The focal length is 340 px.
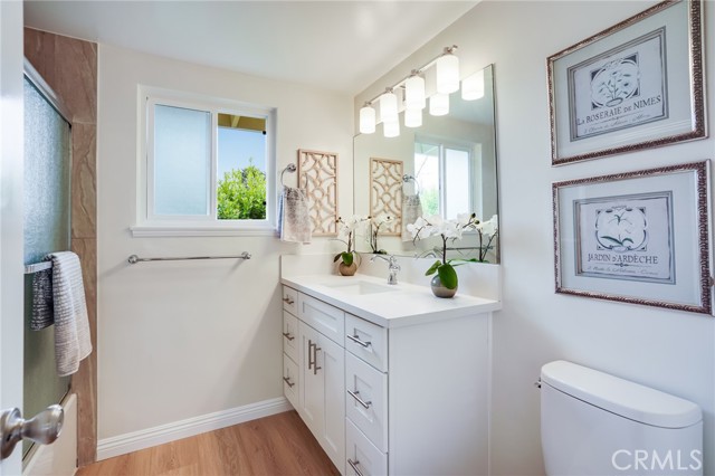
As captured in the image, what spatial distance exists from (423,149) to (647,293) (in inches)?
46.5

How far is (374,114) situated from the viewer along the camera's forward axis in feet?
7.17

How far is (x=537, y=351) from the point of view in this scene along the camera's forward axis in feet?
4.26

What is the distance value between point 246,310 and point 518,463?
1633 millimetres

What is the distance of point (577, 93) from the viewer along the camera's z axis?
3.89 ft

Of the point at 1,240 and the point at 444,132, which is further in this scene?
the point at 444,132

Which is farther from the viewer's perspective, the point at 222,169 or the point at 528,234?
the point at 222,169

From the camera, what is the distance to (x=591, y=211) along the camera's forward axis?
3.75 ft

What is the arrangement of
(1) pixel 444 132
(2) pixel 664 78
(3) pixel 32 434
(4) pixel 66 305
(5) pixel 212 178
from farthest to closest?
(5) pixel 212 178 → (1) pixel 444 132 → (4) pixel 66 305 → (2) pixel 664 78 → (3) pixel 32 434

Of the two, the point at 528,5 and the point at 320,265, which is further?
the point at 320,265

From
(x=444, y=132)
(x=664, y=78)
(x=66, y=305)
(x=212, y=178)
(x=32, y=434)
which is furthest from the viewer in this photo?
(x=212, y=178)

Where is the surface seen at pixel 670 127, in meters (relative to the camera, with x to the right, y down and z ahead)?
(0.89, -0.31, 0.96)

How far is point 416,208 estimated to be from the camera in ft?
6.39

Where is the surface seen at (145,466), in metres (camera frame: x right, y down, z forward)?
(-1.10, 1.19, 1.75)

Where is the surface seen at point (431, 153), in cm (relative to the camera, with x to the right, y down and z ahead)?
(40, -45, 181)

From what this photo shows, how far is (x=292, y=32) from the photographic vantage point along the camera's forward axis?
1720mm

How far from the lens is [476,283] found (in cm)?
153

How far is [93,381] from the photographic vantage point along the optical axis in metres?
1.75

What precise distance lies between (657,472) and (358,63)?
2.16m

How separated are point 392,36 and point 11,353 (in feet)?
6.23

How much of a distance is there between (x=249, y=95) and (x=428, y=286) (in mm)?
1634

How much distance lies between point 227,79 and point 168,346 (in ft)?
5.43

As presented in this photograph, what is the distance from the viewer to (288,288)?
2.13 meters
